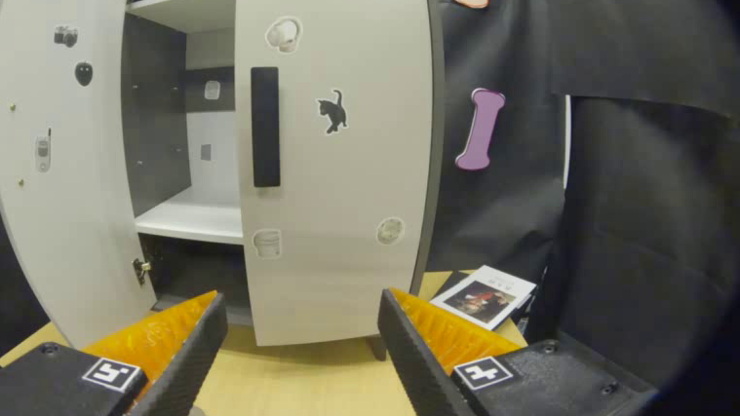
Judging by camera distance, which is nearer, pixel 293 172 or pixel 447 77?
pixel 293 172

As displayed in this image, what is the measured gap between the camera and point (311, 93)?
0.352 meters

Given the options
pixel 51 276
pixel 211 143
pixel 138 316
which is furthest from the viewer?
pixel 211 143

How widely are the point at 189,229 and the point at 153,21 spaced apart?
1.537 ft

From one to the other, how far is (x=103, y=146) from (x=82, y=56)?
16.4cm

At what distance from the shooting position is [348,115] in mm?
374

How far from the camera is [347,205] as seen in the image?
0.420 meters

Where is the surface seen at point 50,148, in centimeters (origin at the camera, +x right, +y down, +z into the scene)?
(-37.8, -7.0, 22.1)

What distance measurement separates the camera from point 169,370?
0.237 ft

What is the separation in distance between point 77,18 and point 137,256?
470 millimetres

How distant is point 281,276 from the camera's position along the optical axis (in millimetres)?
439

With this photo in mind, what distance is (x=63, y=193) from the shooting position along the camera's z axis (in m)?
0.258

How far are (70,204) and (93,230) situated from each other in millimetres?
68

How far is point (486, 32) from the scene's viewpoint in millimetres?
851

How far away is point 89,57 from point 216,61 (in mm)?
340

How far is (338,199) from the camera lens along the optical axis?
1.358ft

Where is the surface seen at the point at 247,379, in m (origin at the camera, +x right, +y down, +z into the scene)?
(-0.210, 0.389, 0.493)

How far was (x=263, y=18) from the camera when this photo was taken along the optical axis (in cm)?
29.8

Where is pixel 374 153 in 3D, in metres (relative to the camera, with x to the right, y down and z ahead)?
(0.008, -0.079, 0.401)

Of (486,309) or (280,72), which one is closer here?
(280,72)

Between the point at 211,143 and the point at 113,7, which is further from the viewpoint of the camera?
the point at 211,143

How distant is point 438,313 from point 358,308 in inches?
15.50

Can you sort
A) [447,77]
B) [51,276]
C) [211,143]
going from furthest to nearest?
1. [447,77]
2. [211,143]
3. [51,276]
